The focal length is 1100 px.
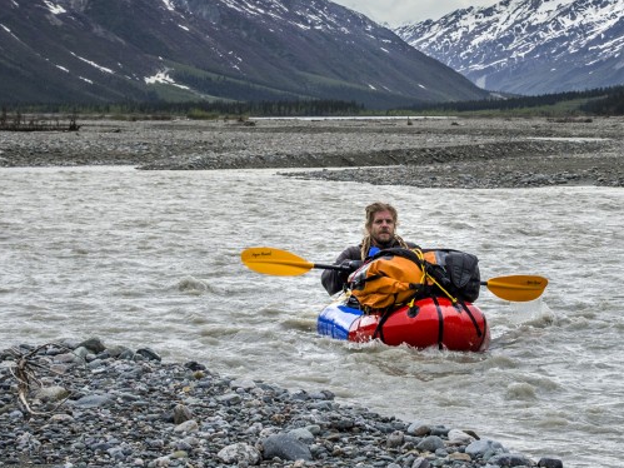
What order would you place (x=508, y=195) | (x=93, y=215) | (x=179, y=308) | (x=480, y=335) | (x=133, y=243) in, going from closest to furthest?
(x=480, y=335), (x=179, y=308), (x=133, y=243), (x=93, y=215), (x=508, y=195)

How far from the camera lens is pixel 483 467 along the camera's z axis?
9.52m

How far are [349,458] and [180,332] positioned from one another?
281 inches

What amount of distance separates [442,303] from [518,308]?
3.73 meters

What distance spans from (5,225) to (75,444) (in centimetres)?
2048

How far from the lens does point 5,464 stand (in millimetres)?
9861

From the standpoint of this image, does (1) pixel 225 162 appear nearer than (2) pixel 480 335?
No

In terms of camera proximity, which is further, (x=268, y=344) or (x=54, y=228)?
(x=54, y=228)

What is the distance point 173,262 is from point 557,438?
13870 mm

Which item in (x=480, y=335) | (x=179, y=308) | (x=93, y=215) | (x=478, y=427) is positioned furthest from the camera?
(x=93, y=215)

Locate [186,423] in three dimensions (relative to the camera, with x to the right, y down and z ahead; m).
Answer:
(-1.20, 1.82, 10.89)

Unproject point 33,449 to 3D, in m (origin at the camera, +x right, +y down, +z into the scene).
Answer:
(-2.50, 1.93, 10.27)

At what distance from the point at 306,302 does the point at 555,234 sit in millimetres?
10025

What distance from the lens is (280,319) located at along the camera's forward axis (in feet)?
58.9

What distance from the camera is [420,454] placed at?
32.3ft

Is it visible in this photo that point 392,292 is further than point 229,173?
No

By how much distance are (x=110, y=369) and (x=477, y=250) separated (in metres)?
13.3

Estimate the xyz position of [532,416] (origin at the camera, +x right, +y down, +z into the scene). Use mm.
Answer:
(2394, 1966, 11979)

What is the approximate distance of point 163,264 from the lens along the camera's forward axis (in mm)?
23373

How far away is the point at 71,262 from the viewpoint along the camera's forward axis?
77.3 ft

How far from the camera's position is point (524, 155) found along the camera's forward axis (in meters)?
61.7

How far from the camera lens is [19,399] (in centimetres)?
1174

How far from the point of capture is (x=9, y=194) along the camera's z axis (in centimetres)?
3915
